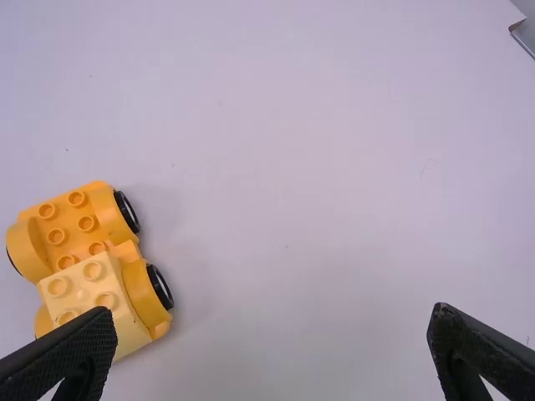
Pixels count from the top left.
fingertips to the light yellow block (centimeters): 9.9
